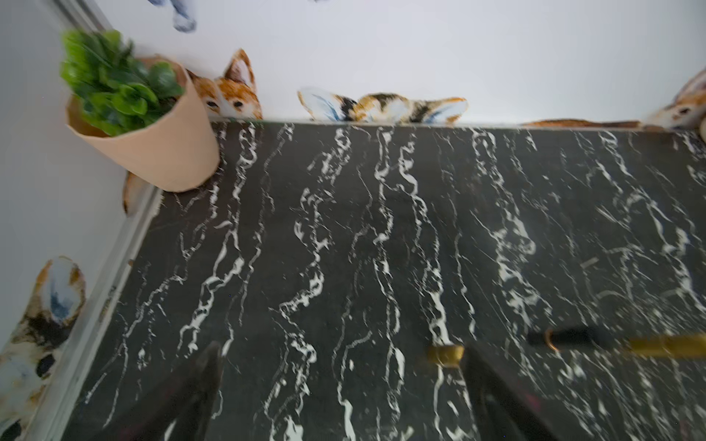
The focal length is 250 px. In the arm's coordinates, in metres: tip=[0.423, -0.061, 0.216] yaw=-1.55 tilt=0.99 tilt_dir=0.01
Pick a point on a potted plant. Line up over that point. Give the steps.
Potted plant: pixel (153, 153)
Spot straight below the gripper: (341, 362)
Offset right in the image ≈ -0.222 m
Offset up in the image ≈ 0.200 m
Image right, in the arm's axes = (cos(yaw), sin(yaw)) = (cos(-1.55), sin(-1.55)) = (0.021, -1.000)
Image up, in the arm's axes = (-sin(yaw), cos(yaw)) = (1.000, 0.021)
Move = offset right · image right + offset up · image up = -0.222 · (0.021, -1.000) + 0.200 · (1.000, 0.021) = (0.195, 0.226) m
Target = tip + move = (0.423, -0.061) + (0.195, 0.226) = (0.618, 0.165) m
Distance to move = √(0.195² + 0.226²) = 0.298 m
Lined up already (within 0.02 m)? 0.298 ≥ 0.02, so no
